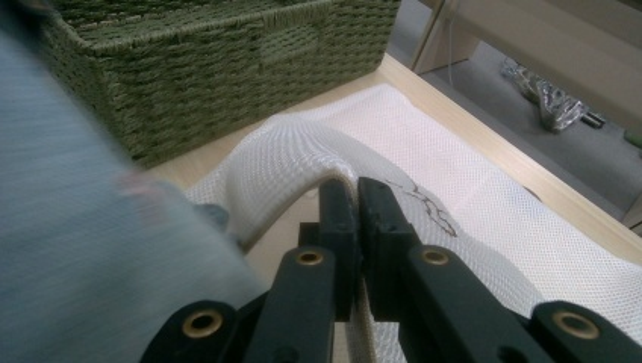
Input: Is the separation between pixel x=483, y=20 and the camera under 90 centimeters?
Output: no
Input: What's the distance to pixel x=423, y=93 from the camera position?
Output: ~48 centimeters
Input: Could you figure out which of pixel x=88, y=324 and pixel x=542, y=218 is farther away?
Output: pixel x=542, y=218
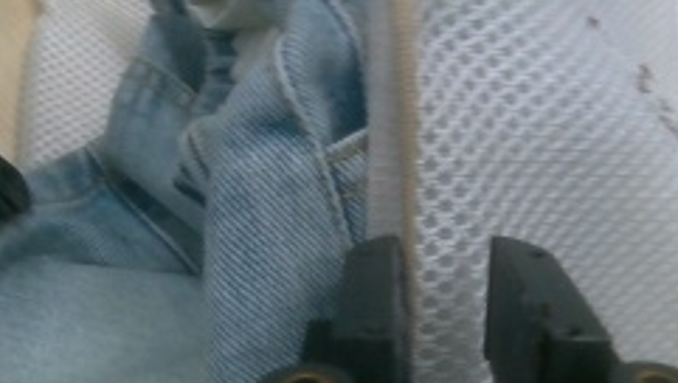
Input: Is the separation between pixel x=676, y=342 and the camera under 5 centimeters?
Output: no
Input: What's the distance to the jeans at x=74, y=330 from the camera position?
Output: ~19 centimeters
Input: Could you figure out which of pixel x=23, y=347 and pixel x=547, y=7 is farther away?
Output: pixel x=23, y=347
